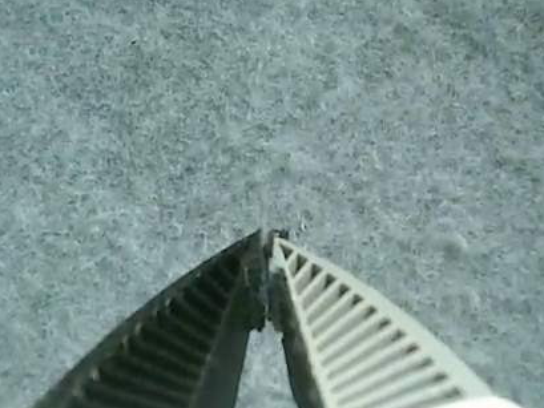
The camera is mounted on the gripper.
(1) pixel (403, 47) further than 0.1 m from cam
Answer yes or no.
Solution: Yes
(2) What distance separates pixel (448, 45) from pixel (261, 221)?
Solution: About 0.078 m apart.
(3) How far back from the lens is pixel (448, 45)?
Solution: Somewhere near 0.180 m.
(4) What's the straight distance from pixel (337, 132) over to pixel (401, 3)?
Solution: Best guess: 0.045 m.
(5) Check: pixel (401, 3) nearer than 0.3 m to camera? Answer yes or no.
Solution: Yes
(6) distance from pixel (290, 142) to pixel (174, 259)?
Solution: It comes to 0.048 m.
